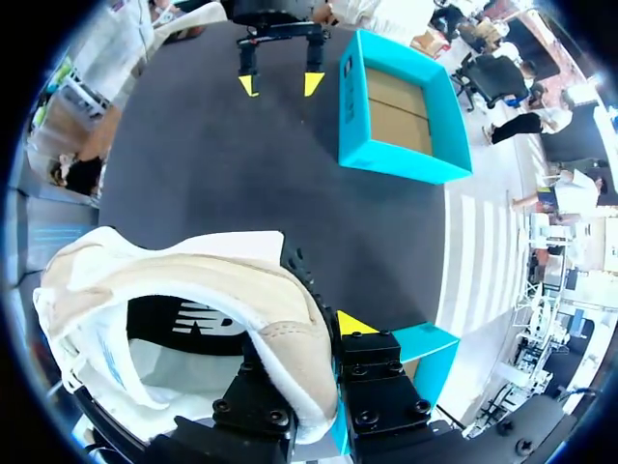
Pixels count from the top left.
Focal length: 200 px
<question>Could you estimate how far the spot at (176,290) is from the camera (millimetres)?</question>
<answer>approx. 66 millimetres</answer>
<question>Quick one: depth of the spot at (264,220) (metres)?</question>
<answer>approx. 0.40 metres</answer>
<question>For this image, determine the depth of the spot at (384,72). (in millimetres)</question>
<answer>approx. 458 millimetres</answer>
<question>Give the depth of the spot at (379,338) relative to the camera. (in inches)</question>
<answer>approx. 3 inches</answer>
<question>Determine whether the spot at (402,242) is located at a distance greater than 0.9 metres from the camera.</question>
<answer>no</answer>
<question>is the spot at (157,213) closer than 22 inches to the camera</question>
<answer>yes</answer>
